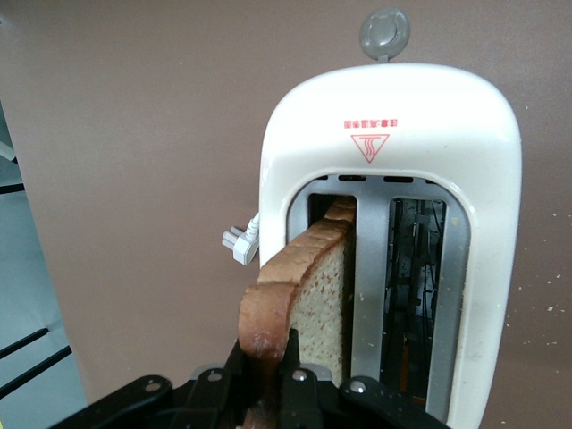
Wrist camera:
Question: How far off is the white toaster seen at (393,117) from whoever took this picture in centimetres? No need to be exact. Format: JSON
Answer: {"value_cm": 15}

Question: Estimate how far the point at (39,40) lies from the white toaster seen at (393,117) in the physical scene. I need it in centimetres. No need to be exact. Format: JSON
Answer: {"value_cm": 46}

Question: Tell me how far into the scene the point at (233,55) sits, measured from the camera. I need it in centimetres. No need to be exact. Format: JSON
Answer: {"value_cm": 34}

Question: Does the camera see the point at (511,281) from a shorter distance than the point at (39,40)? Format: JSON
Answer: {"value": true}

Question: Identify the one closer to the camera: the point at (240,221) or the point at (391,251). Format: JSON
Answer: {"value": "point at (391,251)"}

